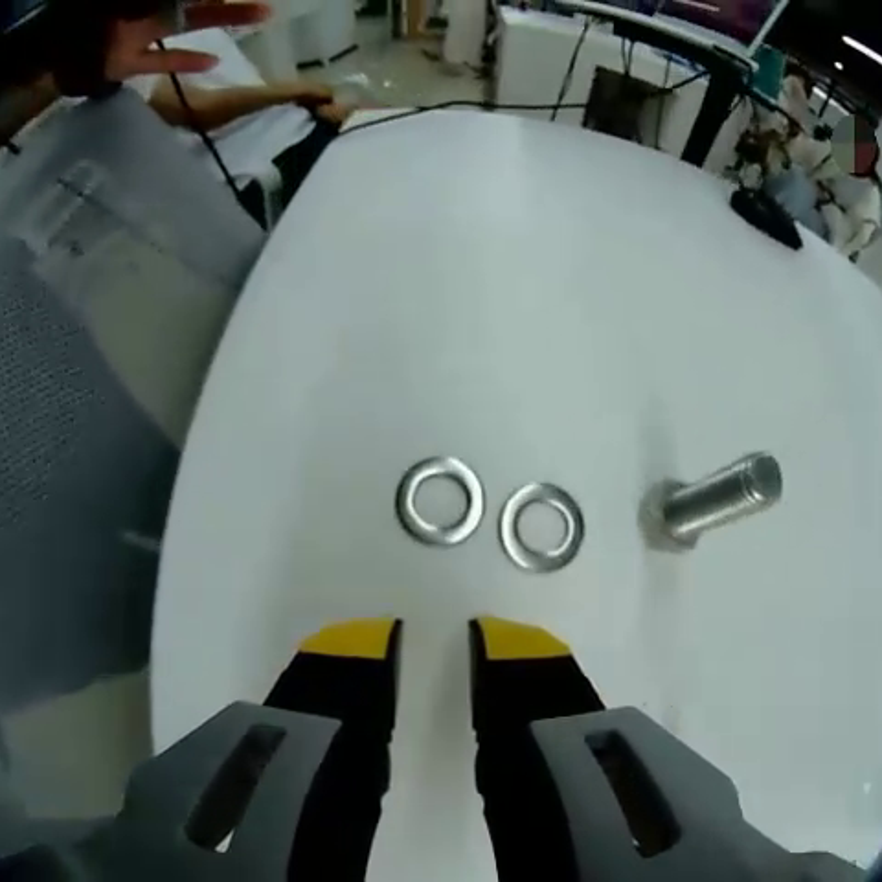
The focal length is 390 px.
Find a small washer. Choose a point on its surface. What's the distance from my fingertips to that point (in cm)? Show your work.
Where the fingertips would meet: pixel (432, 626), depth ~ 12.5 cm
Small washer: pixel (438, 467), depth ~ 15.6 cm
Ahead = object depth - fingertip depth = 15.6 - 12.5 = 3.1 cm
Right of the fingertips ~ 0.3 cm
Down from the fingertips ~ -5.4 cm
Distance = sqrt(ahead**2 + right**2 + down**2) = sqrt(3.1**2 + 0.3**2 + (-5.4)**2) = 6.2 cm
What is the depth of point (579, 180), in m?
0.235
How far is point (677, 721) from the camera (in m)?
0.111
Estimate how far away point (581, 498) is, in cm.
15.0
